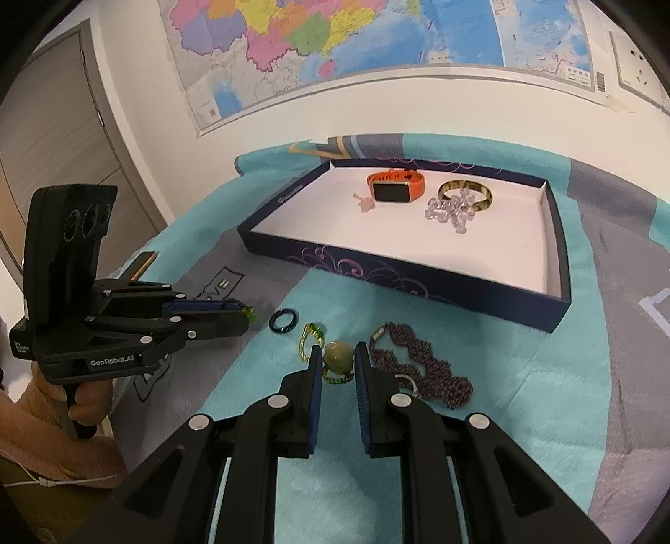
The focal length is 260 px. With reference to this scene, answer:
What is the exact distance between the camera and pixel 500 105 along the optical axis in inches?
8.75

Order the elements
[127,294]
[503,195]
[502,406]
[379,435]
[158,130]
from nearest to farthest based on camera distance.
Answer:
[379,435], [502,406], [127,294], [503,195], [158,130]

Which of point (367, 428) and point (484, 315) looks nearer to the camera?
point (367, 428)

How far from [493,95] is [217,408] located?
45.2 cm

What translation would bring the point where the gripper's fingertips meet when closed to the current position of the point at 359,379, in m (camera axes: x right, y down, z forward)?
(0.008, -0.002, -0.035)

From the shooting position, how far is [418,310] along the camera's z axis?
16.7cm

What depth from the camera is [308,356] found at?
0.539ft

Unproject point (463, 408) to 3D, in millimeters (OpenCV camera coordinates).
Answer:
(68, 63, 114)

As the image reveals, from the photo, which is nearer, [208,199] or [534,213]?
[534,213]

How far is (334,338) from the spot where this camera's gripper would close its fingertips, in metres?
0.040

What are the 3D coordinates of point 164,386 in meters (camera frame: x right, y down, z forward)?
(-0.145, 0.081, 0.170)

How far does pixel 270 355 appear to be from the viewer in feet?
0.563

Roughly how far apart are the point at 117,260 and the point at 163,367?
1.274 m

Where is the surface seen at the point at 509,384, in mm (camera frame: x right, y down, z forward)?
(97, 53, 113)

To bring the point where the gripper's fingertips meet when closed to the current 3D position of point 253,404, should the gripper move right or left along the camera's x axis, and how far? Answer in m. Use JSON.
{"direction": "left", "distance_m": 0.028}

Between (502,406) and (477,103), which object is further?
(477,103)

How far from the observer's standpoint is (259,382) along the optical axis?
0.520 feet

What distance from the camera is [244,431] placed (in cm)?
6.3

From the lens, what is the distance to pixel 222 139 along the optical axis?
0.566 metres

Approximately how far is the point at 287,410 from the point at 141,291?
0.545 feet

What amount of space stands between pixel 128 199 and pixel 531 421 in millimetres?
1568

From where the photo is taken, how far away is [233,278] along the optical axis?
0.808ft

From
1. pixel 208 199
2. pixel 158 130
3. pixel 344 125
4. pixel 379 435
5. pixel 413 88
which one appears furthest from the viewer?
pixel 158 130

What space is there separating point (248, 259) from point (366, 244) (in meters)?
0.127

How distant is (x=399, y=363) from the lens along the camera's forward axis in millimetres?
144

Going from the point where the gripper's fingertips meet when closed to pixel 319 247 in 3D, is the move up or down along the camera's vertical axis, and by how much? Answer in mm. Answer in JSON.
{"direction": "up", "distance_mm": 69}

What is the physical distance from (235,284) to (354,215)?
0.465 feet
